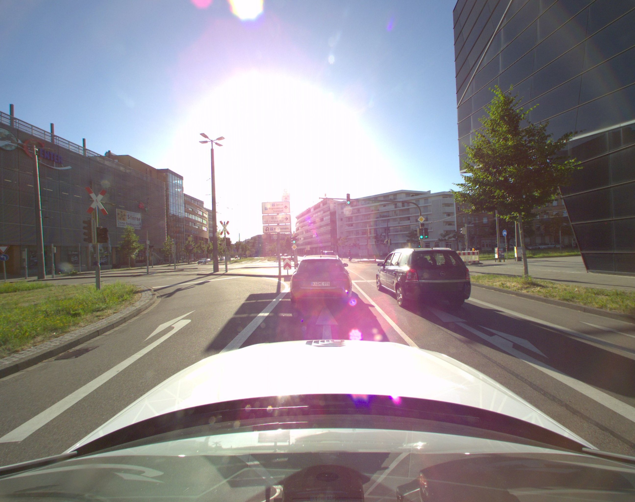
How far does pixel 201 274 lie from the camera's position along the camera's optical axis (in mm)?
20630

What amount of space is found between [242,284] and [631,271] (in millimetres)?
16358

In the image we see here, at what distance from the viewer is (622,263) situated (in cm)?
950

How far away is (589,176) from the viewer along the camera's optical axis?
10.6 metres

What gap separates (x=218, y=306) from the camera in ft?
23.8

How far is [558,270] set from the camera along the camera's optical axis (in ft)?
38.8

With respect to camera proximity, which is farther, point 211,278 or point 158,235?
point 158,235

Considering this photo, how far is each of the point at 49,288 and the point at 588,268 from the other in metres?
29.1

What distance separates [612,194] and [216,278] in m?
21.1

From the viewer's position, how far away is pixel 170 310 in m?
7.05

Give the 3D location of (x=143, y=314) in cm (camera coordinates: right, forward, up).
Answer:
(-516, 685, -184)

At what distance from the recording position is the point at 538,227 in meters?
71.7

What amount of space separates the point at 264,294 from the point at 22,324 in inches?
236

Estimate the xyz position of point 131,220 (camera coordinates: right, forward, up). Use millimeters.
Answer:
(-45096, 56172, 6756)

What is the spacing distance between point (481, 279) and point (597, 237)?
17.2ft

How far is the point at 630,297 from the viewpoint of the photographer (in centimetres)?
603

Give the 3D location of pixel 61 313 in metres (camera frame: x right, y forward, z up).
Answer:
(-7.17, 6.54, -1.73)

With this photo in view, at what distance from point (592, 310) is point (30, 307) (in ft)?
52.5

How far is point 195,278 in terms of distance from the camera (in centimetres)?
1765

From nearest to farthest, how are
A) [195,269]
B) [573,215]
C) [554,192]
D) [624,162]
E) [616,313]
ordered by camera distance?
[616,313], [554,192], [624,162], [573,215], [195,269]

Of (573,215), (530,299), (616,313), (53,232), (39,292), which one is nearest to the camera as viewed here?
(616,313)

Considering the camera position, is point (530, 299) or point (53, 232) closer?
point (530, 299)

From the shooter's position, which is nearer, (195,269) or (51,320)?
(51,320)
